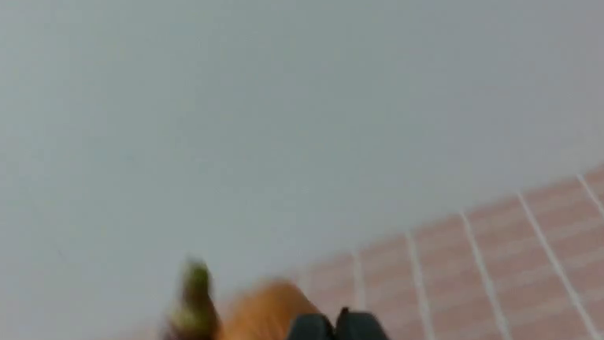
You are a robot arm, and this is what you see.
1. Can you tell how far the surface at column 414, row 95 is from the camera?
A: 28 cm
B: 112 cm
C: 56 cm
D: 223 cm
C
2. What depth does the camera see the surface at column 59, row 89 at?
A: 55 cm
B: 92 cm
C: 154 cm
D: 257 cm
A
3. What's the camera depth reading for the surface at column 131, row 337?
A: 33 cm
B: 64 cm
B
4. the depth at the surface at column 55, row 262?
A: 63 cm
B: 130 cm
C: 271 cm
D: 30 cm
A
5. The surface at column 131, row 30 closer than 90 cm to the lens?
A: Yes
B: No
A
6. Let me know the depth of the surface at column 388, row 273.
A: 19 cm
B: 55 cm
C: 33 cm
B
7. What depth would a depth sensor at the camera report for the surface at column 581, row 31?
A: 107 cm
B: 54 cm
B
8. Between the surface at column 131, row 30 and the surface at column 59, row 89, how far is it?
A: 12 cm
B: 34 cm
C: 21 cm
D: 8 cm
D
